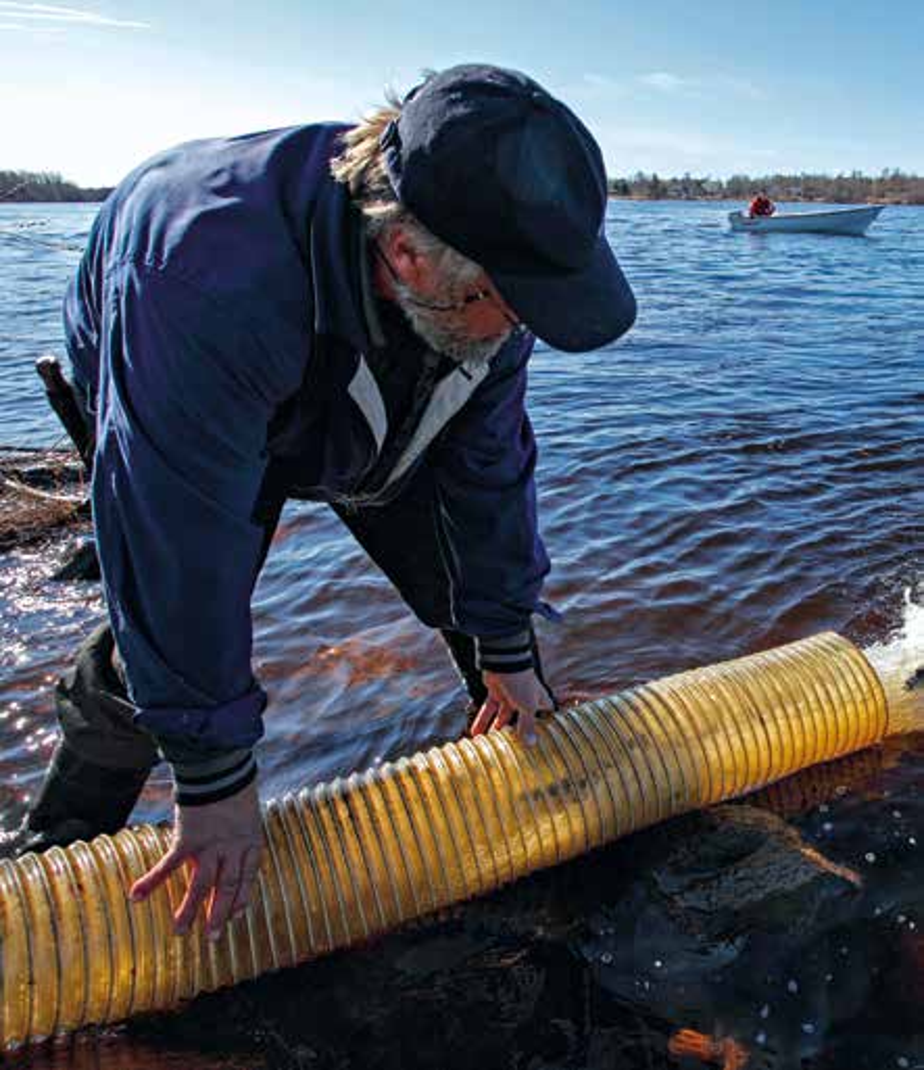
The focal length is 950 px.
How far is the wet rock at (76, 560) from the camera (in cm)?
301.8
